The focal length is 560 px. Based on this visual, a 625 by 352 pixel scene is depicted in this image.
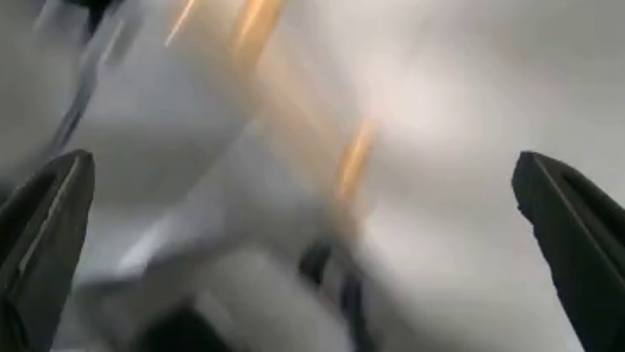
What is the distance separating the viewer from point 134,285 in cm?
72.0

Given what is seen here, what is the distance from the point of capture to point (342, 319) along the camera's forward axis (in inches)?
24.40

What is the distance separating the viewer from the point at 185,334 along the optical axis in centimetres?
65.2

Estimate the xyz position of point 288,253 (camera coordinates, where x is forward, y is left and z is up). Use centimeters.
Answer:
(92.6, 4.2, -13.0)

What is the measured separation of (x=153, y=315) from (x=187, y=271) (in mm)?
69

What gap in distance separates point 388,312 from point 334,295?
198mm

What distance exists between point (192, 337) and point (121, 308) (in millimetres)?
124

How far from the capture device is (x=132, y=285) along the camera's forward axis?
2.363 feet

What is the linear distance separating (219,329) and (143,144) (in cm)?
39.6

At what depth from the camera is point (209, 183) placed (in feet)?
3.42

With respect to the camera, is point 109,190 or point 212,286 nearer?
point 212,286

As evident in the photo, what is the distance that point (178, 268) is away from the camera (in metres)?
0.71

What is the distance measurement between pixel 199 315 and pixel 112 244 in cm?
44.1

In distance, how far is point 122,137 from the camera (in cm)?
87.5

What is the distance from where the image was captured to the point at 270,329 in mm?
626

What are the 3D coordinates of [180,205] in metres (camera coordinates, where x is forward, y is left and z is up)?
(1.058, 0.259, -0.058)

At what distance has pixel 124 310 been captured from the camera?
70.3 cm

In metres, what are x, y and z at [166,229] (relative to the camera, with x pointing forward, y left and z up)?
(1.061, 0.286, -0.105)

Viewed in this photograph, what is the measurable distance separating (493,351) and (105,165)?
65.0 centimetres
